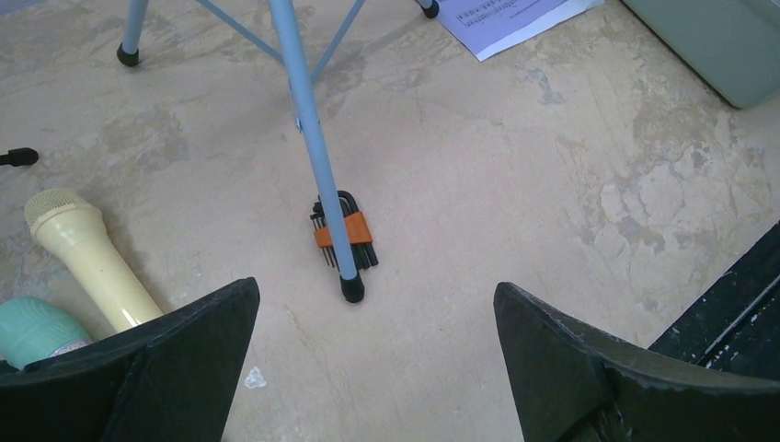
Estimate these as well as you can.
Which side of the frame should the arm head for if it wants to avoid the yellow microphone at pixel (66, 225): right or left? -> right
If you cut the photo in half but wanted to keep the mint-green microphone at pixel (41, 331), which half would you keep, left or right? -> left
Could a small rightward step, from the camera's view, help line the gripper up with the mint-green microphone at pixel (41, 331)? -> no
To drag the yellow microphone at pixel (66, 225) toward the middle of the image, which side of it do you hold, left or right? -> right
